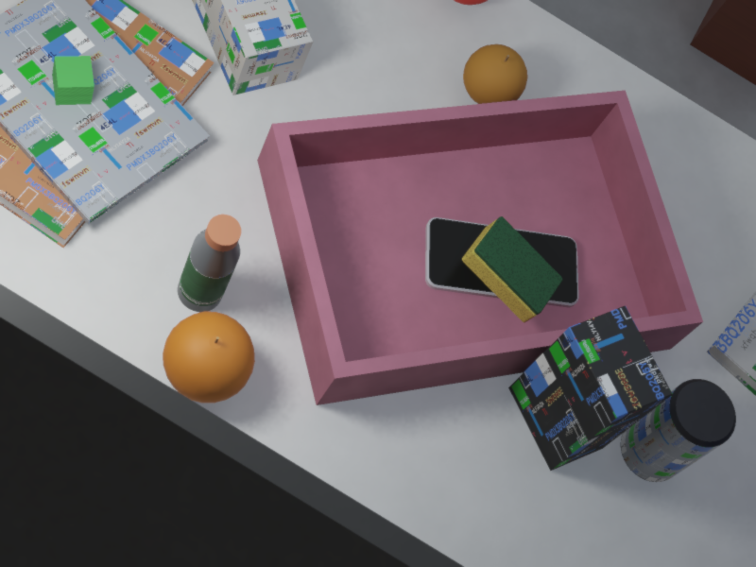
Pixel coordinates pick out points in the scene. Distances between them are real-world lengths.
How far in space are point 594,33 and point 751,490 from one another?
1471 mm

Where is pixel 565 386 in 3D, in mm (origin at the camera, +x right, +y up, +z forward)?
(170, -94, 1400)

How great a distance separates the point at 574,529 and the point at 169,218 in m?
0.487

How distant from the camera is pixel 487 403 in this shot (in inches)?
58.69

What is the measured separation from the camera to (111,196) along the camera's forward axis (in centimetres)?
144.2

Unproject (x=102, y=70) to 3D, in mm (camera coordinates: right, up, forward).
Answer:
(-267, 206, 1492)

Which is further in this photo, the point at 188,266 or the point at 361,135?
the point at 361,135

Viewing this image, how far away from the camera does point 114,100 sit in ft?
4.865

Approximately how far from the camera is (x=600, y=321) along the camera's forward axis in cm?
137.1

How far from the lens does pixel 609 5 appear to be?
2874 millimetres

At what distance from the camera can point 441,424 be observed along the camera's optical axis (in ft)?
4.822

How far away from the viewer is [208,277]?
1.379m

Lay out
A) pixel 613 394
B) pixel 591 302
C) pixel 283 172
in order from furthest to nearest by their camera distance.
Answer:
pixel 591 302 > pixel 283 172 > pixel 613 394

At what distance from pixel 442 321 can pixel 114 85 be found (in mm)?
392

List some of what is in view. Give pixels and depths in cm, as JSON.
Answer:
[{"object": "sponge", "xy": [512, 269], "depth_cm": 149.3}, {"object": "cube", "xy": [73, 80], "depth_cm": 144.2}]

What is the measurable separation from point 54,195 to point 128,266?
0.095 metres

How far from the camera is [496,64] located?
1578 mm

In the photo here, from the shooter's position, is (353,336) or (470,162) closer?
(353,336)
